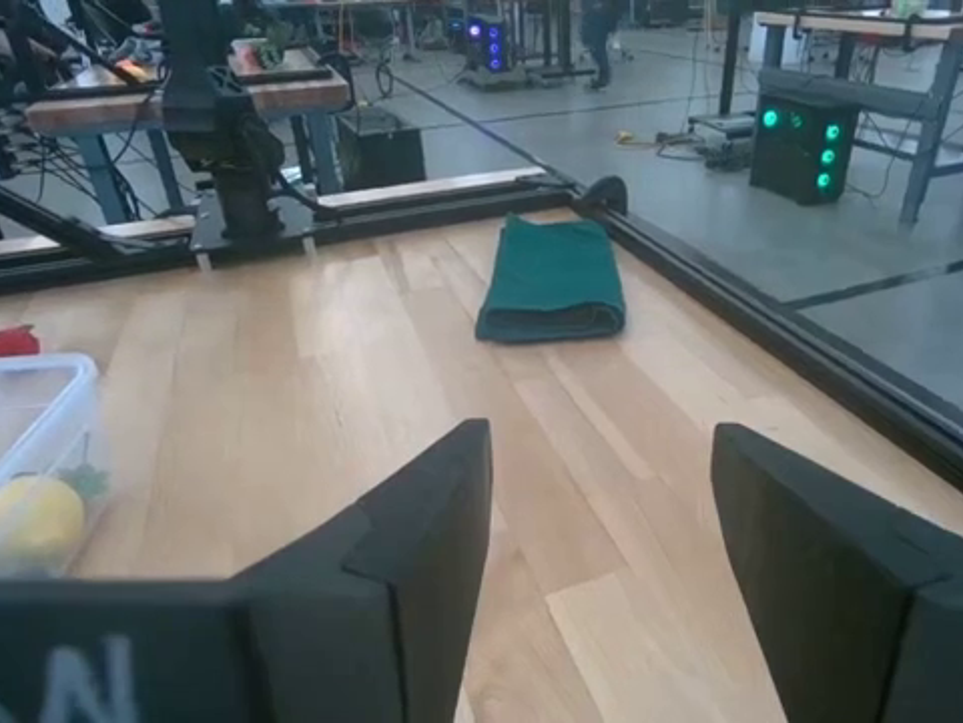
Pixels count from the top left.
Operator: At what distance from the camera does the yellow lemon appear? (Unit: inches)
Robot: approximately 12 in
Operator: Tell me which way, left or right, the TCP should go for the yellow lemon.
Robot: left
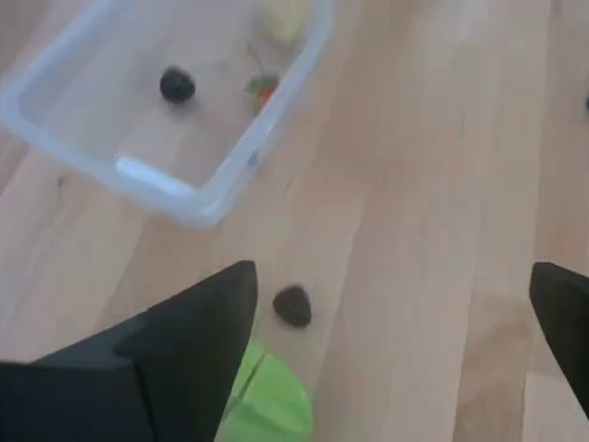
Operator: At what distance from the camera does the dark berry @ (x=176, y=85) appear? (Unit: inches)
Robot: approximately 12 in
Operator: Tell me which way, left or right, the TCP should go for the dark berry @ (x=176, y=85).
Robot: left
